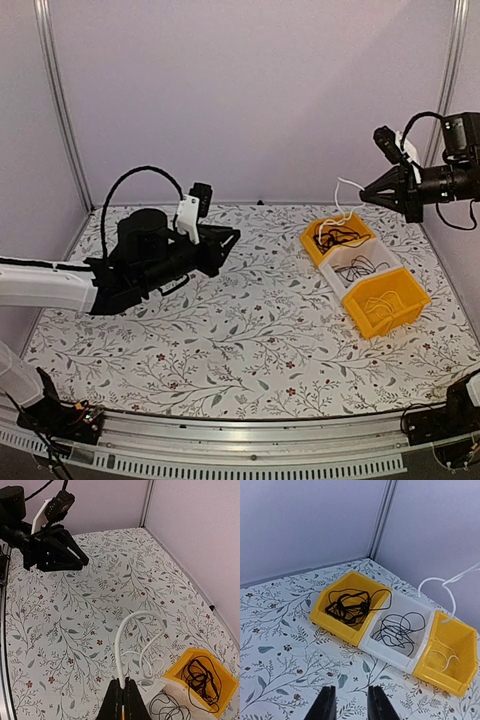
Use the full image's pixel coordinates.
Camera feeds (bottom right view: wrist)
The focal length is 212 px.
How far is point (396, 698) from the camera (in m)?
0.353
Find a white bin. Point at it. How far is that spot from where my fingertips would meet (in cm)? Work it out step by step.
Where the fingertips would meet: at (352, 694), depth ≈ 9.4 cm
White bin: at (415, 609), depth ≈ 50.2 cm
Forward = object depth − fingertip depth = 50.2 − 9.4 = 40.8 cm
Right of the fingertips ≈ 15.8 cm
Down from the fingertips ≈ 0.2 cm
Straight-line distance = √(forward² + right² + down²) = √(40.8² + 15.8² + 0.2²) = 43.8 cm
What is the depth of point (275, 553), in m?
0.577
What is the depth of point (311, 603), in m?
0.532
